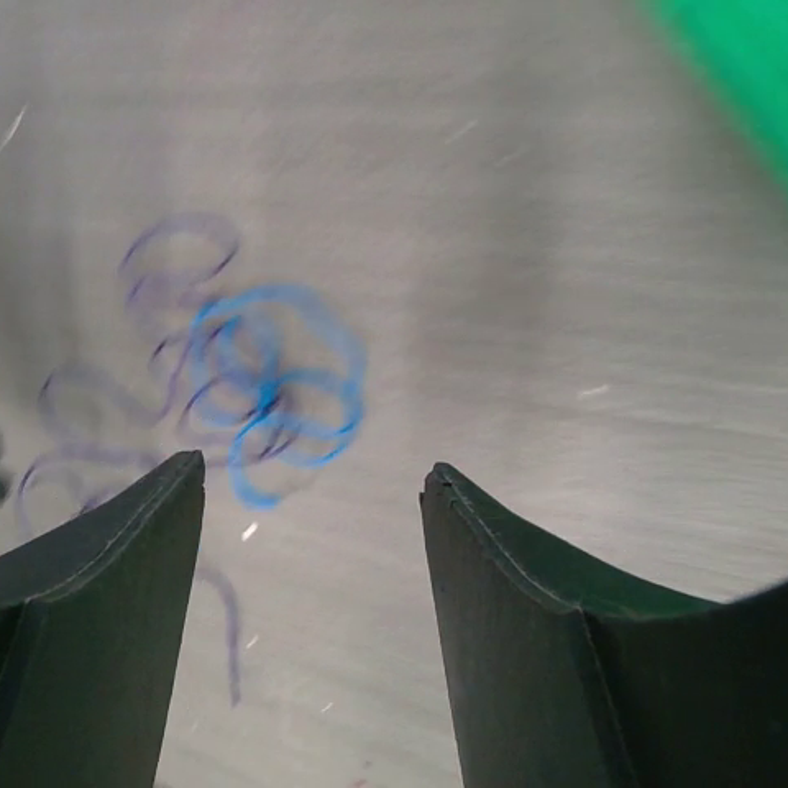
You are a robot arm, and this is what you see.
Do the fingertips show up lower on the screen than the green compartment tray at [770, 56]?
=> yes
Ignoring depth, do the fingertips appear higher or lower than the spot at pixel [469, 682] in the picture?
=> higher
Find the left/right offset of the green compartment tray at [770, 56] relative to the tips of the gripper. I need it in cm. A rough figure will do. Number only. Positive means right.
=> 12
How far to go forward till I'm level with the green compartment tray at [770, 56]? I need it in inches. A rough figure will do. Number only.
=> 4
